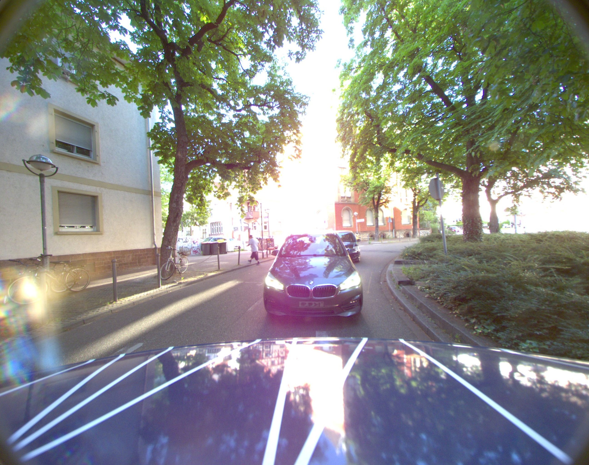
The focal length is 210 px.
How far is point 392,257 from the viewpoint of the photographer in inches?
480

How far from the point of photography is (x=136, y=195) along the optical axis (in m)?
10.4

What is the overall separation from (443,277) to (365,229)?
86.9 ft

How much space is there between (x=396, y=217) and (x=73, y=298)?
33.6 meters

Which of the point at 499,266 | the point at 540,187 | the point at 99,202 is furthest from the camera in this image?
the point at 540,187

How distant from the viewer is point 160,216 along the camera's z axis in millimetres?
11425

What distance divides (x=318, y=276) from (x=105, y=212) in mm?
10471

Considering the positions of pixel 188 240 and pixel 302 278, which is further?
pixel 188 240

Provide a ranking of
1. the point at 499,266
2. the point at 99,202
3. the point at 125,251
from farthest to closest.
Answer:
the point at 125,251 → the point at 99,202 → the point at 499,266

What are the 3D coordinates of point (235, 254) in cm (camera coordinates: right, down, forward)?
(-518, 170, 1765)

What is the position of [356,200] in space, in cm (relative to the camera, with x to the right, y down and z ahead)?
(835, -480, 2856)

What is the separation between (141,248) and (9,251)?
4.10 m

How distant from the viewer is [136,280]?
8127 mm

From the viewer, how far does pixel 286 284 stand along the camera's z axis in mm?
3444

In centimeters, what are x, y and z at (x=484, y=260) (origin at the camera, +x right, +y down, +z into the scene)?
(374, 52, 411)

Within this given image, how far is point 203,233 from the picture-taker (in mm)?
49715

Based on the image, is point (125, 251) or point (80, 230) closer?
point (80, 230)

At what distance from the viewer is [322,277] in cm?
360

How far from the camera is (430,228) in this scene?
3236 cm

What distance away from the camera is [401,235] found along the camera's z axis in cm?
3144

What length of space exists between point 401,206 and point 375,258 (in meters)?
23.5

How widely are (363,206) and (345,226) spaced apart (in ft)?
15.0

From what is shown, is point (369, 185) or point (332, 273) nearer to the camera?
point (332, 273)
